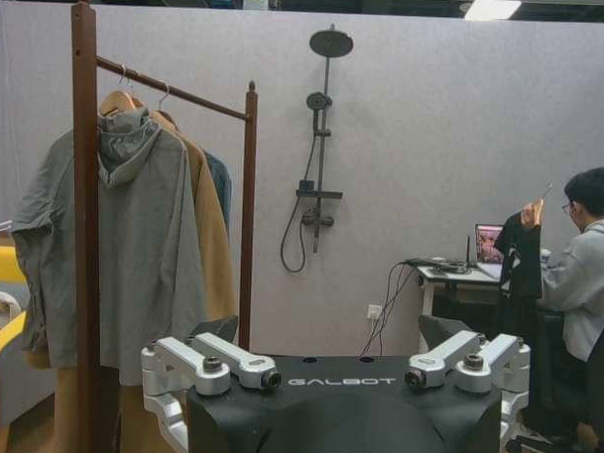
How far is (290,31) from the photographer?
2337 mm

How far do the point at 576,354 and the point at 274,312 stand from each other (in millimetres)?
1614

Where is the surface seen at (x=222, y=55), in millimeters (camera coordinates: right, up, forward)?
(-477, 1035, 2376)

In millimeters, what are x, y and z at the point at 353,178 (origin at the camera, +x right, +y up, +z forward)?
(315, 288, 2385)

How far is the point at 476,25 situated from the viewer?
2210 millimetres

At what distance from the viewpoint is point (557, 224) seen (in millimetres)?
2318

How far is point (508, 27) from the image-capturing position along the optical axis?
7.274 feet

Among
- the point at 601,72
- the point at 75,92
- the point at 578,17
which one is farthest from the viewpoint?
the point at 578,17

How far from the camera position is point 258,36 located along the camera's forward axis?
7.717ft

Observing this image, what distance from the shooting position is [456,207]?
2355 millimetres

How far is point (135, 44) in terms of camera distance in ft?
7.89

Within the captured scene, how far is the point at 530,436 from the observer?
1.71 meters

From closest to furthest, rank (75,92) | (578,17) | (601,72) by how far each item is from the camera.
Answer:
(75,92), (601,72), (578,17)

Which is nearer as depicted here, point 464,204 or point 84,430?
point 84,430

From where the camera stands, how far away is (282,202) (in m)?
2.42

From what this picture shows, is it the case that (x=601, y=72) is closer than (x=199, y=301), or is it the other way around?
(x=199, y=301)

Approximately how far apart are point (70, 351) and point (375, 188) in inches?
70.86

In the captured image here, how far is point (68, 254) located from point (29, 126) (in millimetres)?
1754

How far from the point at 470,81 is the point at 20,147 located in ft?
8.74

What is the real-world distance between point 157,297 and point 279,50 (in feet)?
6.13

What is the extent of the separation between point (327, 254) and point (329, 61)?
115.8 cm

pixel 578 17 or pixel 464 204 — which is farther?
pixel 578 17

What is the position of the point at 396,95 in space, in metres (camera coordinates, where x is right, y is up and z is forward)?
(0.562, 0.779, 2.326)
